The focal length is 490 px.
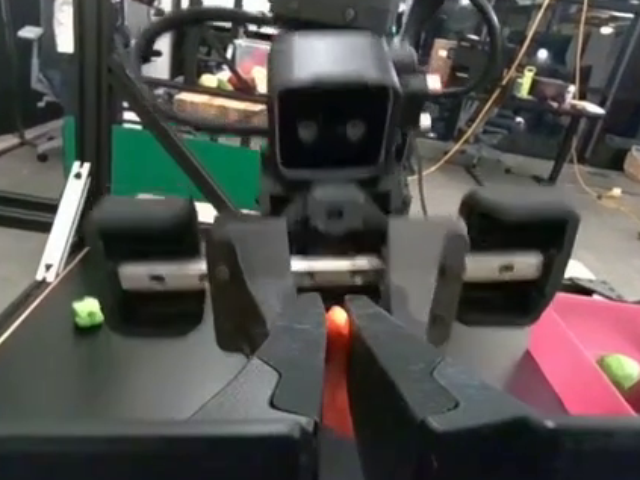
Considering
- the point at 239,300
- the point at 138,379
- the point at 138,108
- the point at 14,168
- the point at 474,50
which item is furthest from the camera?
the point at 474,50

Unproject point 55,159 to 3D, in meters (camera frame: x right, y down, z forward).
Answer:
(-1.739, -0.526, 3.139)

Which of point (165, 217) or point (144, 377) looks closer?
point (165, 217)

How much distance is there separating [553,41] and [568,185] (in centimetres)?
126.3

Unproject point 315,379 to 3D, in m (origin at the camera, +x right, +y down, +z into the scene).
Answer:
(-0.001, 0.019, 0.069)

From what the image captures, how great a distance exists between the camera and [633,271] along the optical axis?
3.08m

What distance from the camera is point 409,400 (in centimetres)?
6.4

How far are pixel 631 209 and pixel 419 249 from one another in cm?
476.4

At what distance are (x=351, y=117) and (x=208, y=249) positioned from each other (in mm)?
72

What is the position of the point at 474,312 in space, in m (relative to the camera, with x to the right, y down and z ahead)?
(0.066, 0.031, 0.217)

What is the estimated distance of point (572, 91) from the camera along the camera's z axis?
394.2cm

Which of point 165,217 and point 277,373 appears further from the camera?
point 165,217

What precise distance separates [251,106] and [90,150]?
1108 millimetres

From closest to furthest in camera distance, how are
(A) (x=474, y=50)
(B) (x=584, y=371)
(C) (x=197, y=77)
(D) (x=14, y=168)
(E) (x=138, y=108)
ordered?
1. (B) (x=584, y=371)
2. (E) (x=138, y=108)
3. (C) (x=197, y=77)
4. (D) (x=14, y=168)
5. (A) (x=474, y=50)

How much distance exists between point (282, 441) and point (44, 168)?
3.44 metres

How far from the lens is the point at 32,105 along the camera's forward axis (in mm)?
3289

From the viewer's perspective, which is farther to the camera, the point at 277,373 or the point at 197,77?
the point at 197,77

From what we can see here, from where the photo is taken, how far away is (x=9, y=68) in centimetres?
304.9

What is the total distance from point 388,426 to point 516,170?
4.79 metres

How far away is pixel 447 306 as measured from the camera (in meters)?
0.18

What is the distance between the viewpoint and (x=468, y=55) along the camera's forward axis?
3.84 metres

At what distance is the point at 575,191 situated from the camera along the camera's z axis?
4.49 meters

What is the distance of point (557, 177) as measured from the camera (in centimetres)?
449.9
